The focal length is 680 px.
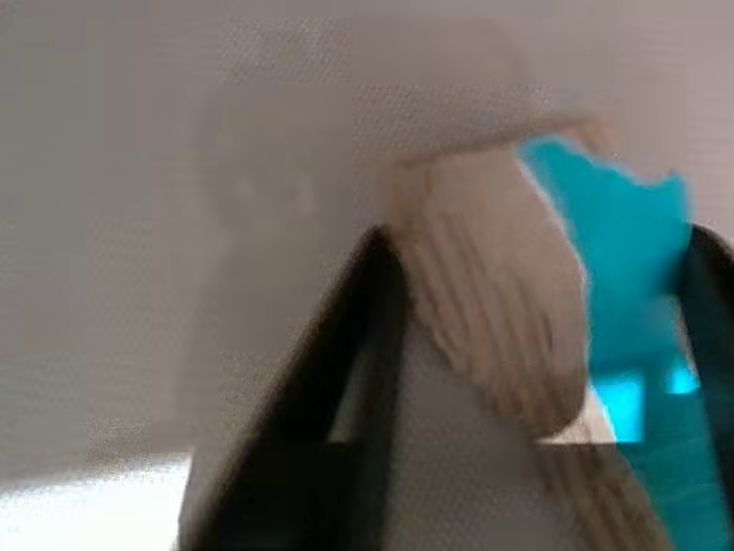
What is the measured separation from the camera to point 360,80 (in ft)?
0.558

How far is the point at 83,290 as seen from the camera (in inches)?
6.14

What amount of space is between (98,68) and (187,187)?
41 millimetres

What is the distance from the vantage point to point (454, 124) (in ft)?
0.535

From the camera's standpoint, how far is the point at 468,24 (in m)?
0.172

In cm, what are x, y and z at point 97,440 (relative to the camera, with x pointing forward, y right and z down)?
(14.4, -5.2, 3.2)

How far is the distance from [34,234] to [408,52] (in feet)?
0.309

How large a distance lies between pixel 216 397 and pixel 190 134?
63mm

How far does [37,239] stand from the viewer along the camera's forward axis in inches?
6.35

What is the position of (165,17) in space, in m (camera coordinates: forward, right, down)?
(0.182, -0.050, -0.065)

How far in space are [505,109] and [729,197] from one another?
0.188ft

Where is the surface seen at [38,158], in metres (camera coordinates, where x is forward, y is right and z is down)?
(0.169, -0.073, -0.027)

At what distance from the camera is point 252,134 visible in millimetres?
167

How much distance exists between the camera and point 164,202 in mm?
162

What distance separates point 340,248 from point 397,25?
0.063 m

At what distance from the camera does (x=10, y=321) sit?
6.09 inches

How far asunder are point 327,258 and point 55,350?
0.057 m

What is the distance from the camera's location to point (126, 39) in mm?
180
